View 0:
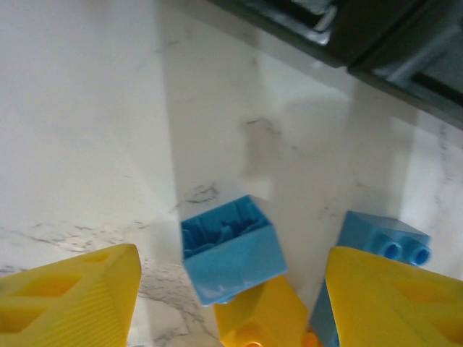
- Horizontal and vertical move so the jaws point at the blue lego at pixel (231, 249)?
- Left by 1 mm / up by 6 mm.
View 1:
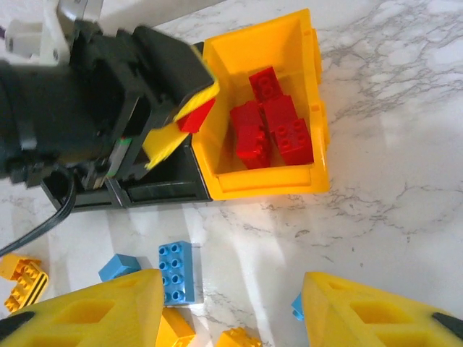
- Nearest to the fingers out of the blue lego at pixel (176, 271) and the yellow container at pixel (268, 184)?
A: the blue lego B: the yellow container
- B
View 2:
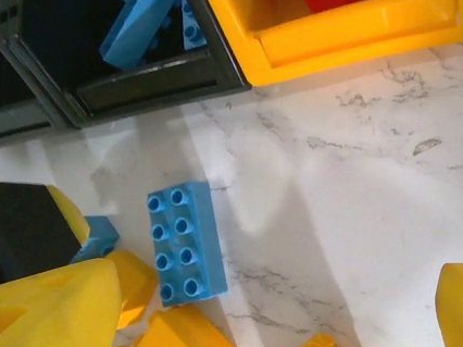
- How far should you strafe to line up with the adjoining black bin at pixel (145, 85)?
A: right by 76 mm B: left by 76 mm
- B
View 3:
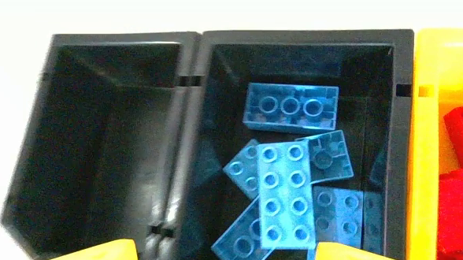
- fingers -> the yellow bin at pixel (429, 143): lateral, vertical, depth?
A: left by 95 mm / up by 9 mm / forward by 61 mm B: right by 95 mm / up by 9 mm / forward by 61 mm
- B
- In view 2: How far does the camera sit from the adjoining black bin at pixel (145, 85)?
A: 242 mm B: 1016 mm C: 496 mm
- A
